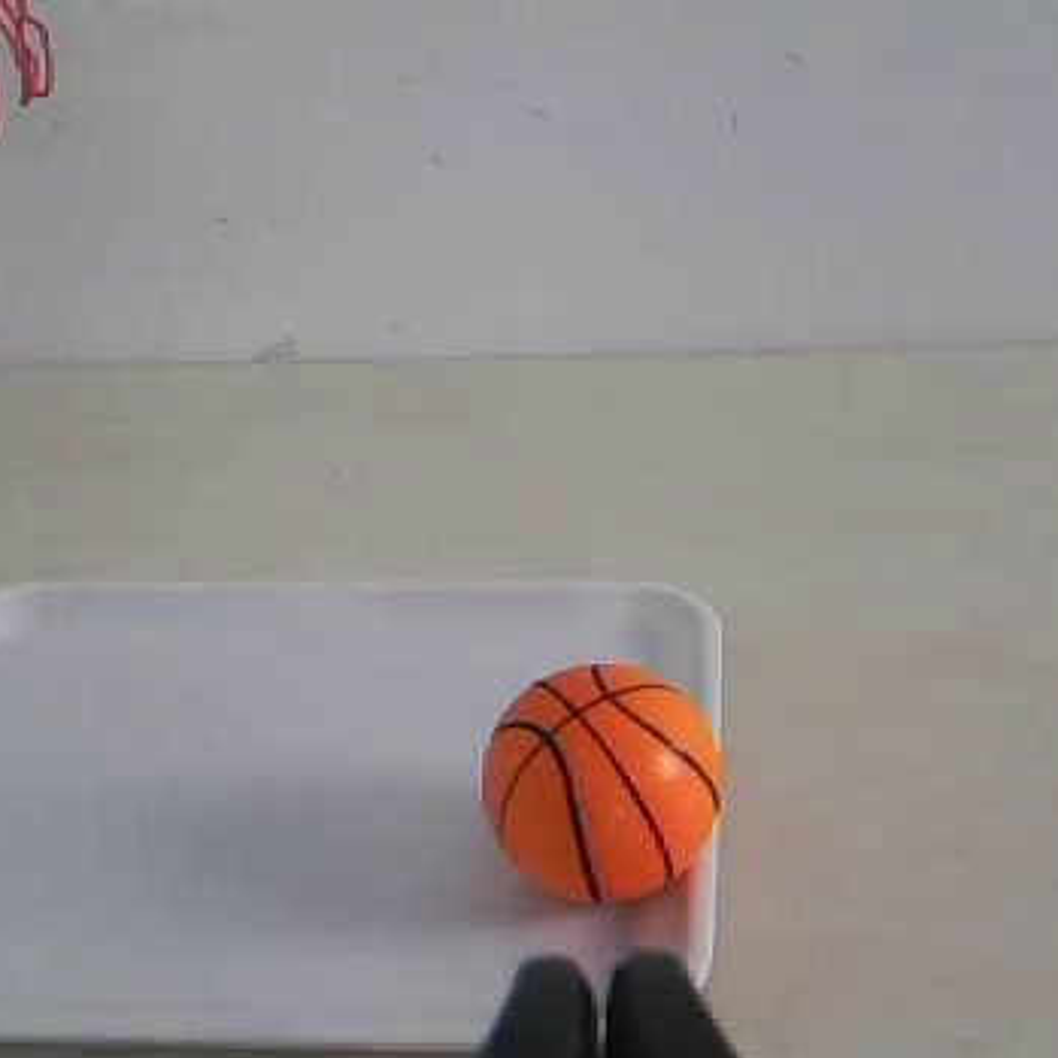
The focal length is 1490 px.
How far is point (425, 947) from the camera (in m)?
0.38
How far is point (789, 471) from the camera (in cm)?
56.3
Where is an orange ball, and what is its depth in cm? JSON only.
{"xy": [601, 783], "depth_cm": 34.9}
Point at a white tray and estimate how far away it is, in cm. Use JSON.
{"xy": [131, 820], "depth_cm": 42.6}
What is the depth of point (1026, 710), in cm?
43.1
